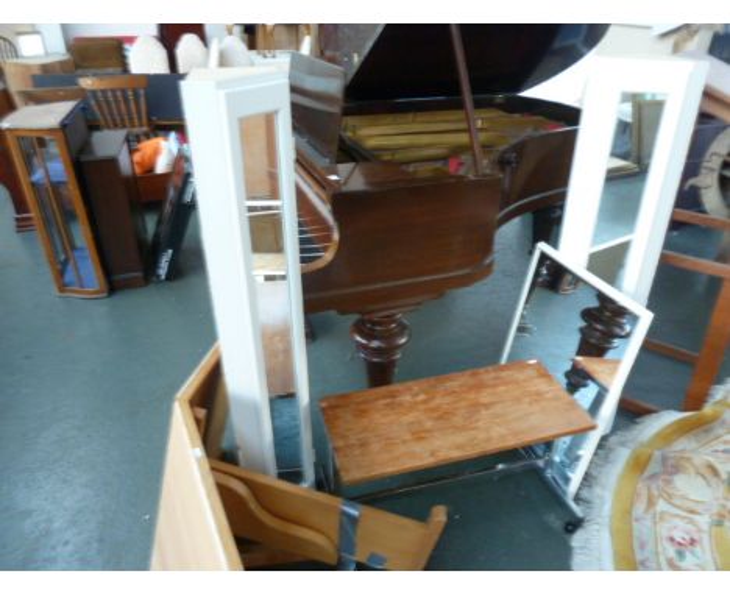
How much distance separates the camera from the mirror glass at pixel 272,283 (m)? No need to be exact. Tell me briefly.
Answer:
I'd estimate 2.4 m.
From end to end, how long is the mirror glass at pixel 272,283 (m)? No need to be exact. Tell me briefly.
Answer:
Probably 1.2 m.
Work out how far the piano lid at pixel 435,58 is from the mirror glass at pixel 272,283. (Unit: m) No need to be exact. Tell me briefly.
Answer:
About 1.8 m apart.
